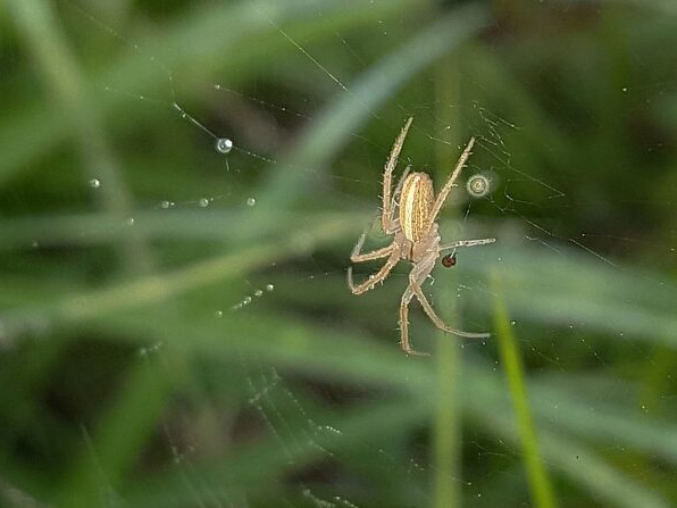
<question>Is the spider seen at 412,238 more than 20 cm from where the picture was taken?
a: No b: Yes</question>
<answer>a: No</answer>
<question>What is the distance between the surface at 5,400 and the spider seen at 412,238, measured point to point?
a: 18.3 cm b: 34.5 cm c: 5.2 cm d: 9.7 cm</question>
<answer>c: 5.2 cm</answer>
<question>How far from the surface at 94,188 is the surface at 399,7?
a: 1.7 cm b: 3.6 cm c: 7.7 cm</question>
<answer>b: 3.6 cm</answer>
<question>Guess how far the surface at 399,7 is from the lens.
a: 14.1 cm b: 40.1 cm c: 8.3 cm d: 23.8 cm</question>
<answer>a: 14.1 cm</answer>
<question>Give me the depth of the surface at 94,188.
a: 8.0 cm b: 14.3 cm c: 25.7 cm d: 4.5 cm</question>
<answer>b: 14.3 cm</answer>
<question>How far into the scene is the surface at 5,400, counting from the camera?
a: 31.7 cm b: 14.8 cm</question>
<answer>b: 14.8 cm</answer>
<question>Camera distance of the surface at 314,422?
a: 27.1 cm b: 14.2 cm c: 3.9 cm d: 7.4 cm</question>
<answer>b: 14.2 cm</answer>
